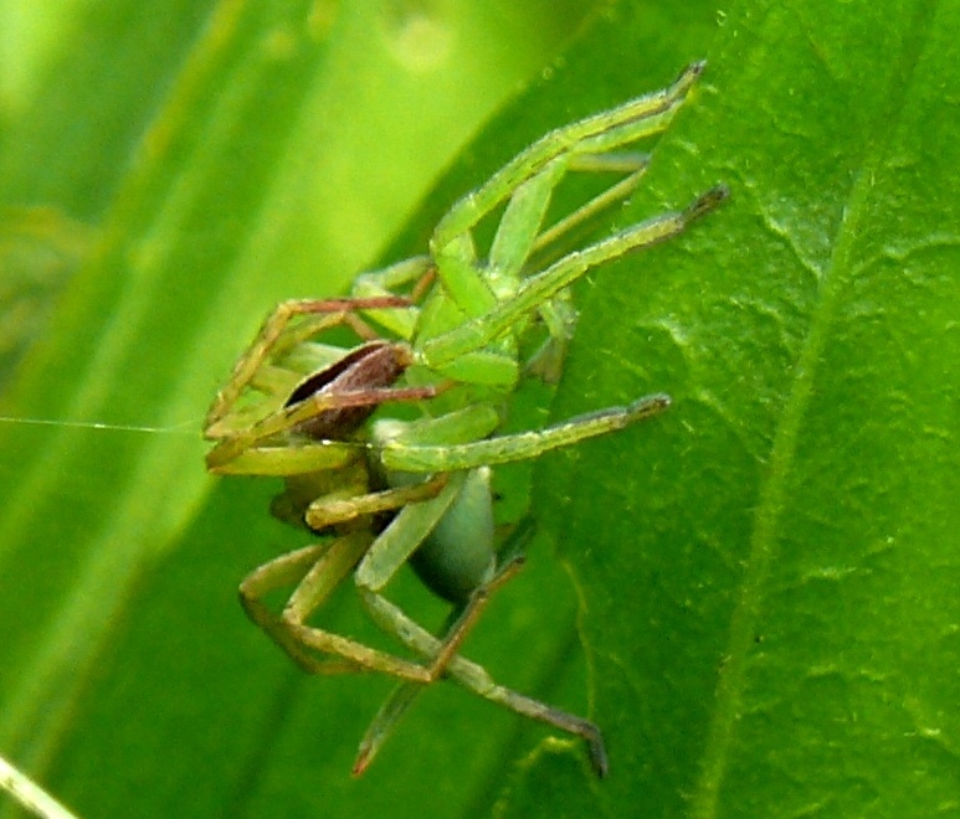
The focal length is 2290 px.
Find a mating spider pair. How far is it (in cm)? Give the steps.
Position in the image: (458, 391)
Edge pixels: (299, 664), (697, 63)
Size in pixels = sqrt((697 - 299)^2 + (664 - 63)^2) = 721 px
Actual size: about 2.9 cm
Depth = focal length * actual size / size in pixels = 2290 * 2.9 / 721 = 9.2 cm
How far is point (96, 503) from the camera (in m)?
0.11
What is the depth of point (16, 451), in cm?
11.4
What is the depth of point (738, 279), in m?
0.07
